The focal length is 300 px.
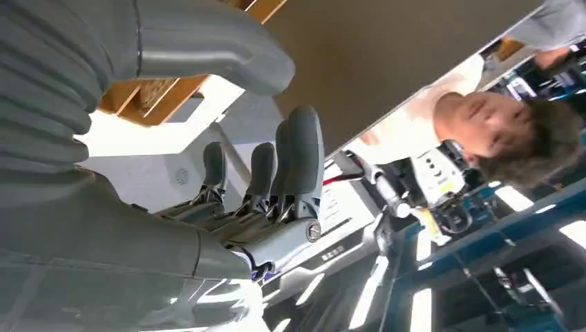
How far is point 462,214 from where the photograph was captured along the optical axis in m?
1.90

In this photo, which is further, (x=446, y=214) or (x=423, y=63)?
(x=446, y=214)

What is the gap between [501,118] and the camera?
25.95 inches

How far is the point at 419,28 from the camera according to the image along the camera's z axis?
0.27 metres

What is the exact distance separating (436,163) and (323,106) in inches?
68.80

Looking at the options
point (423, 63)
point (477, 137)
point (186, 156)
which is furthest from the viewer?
point (186, 156)

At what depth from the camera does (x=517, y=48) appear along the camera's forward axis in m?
2.31

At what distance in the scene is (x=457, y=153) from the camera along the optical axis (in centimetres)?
197.7

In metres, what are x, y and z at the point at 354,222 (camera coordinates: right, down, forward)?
(1.375, 1.227, 6.784)

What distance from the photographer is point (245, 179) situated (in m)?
2.01

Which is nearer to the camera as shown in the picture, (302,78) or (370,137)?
(302,78)

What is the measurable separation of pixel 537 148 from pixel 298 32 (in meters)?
0.61

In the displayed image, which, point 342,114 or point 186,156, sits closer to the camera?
point 342,114

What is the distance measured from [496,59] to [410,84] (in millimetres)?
2698

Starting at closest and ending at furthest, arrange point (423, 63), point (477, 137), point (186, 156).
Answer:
1. point (423, 63)
2. point (477, 137)
3. point (186, 156)

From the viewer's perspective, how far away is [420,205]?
1.90 metres

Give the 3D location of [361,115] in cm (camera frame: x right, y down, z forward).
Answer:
(6.4, -5.0, 28.0)

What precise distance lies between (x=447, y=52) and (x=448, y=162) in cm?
176.7

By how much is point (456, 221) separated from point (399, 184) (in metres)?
0.43

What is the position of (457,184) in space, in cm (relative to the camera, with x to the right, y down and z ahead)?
(99.9, 9.8, 180.9)

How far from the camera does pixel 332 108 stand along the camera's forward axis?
294 millimetres

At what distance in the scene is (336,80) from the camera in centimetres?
29.6
